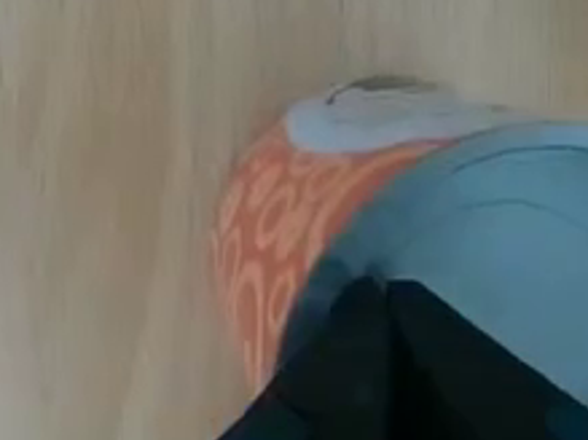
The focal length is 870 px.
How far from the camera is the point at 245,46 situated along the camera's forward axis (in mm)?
191

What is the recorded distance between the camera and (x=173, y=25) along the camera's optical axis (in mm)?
187

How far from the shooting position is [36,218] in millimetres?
193

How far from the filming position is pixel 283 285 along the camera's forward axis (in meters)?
0.11

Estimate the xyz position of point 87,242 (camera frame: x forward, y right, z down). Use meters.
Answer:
(0.198, -0.047, 0.005)

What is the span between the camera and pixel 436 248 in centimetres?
11.6

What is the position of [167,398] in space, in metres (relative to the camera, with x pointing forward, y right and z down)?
(0.211, -0.030, 0.043)

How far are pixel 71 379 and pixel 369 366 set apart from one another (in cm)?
13.9

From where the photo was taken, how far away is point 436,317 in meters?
0.09

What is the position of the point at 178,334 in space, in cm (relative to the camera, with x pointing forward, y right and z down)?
(20.8, -2.7, 2.7)

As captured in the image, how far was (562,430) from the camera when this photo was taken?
69mm

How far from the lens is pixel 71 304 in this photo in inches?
7.90

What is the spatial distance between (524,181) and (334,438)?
0.06 m

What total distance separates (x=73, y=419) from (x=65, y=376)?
0.036ft

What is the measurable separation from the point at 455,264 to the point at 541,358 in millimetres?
20

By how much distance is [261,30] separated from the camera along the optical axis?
19.0 cm
